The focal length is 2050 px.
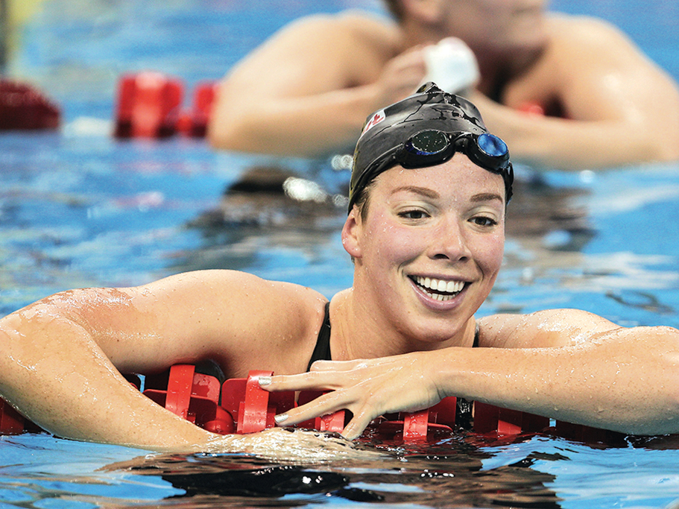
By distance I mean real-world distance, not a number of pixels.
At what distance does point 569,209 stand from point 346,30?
2.25m

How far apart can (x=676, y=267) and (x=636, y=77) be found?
3.27 meters

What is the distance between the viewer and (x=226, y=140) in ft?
47.0

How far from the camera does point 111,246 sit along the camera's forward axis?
475 inches

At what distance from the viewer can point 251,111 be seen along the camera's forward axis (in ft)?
46.2

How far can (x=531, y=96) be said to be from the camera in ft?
49.5

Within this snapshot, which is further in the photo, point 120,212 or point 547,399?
point 120,212

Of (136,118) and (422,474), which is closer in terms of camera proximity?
(422,474)

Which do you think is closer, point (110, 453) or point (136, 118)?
point (110, 453)

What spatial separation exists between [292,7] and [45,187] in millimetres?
16360

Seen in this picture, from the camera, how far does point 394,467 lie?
221 inches

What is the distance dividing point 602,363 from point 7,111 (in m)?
13.1

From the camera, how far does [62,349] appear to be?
5.75 m

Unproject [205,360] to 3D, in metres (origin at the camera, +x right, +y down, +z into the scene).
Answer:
(-0.43, 0.34, 6.62)

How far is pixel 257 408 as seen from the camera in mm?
6075

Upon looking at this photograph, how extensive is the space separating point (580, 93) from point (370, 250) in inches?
337

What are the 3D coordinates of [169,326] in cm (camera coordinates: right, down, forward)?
(-51, 22, 617)

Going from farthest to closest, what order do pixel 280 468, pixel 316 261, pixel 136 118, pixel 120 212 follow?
pixel 136 118 > pixel 120 212 > pixel 316 261 > pixel 280 468

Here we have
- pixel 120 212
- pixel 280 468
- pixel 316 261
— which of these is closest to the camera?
pixel 280 468

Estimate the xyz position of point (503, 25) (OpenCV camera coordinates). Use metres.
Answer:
(1.16, -1.62, 14.50)

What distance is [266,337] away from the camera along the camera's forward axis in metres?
6.50

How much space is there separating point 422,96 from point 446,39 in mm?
6985

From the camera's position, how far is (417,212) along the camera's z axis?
6.09 meters
